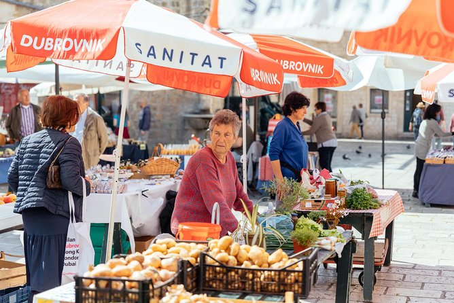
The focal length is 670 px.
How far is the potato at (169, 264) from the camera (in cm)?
340.0
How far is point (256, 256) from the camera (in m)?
3.54
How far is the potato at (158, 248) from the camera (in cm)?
372.9
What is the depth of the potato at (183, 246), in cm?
382.2
